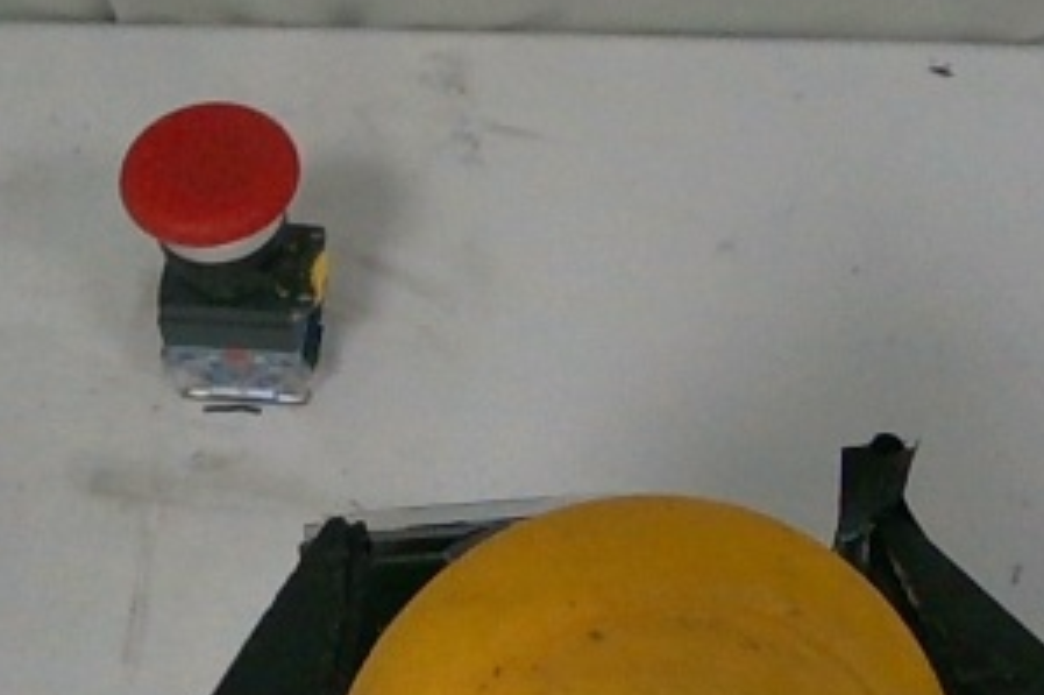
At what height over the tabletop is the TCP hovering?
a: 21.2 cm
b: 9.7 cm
a
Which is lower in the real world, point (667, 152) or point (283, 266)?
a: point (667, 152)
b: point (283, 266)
a
